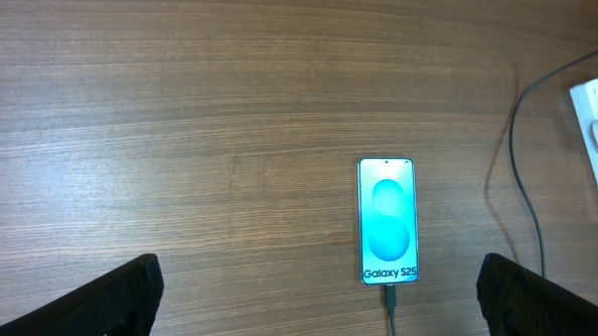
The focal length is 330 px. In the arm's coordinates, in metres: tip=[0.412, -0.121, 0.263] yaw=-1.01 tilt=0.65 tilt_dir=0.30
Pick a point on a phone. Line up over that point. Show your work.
Phone: at (388, 240)
Going straight down, the gripper lands at: (271, 227)
Gap right in the image ≈ 0.133 m
Gap up in the image ≈ -0.015 m
Image right, in the arm's axes = (cos(yaw), sin(yaw)) = (cos(-1.01), sin(-1.01)) = (0.532, -0.847)
Image up, in the arm's axes = (-sin(yaw), cos(yaw)) = (0.847, 0.532)
Move = gap right · image right + gap up · image up = 0.133 · (0.532, -0.847) + (-0.015) · (0.847, 0.532) = (0.058, -0.121) m
Target = tip + move = (0.412, -0.121) + (0.058, -0.121) = (0.470, -0.242) m
Distance to move = √(0.058² + (-0.121)²) = 0.134 m
Lined up before moving (within 0.02 m)? 0.134 ≥ 0.02, so no
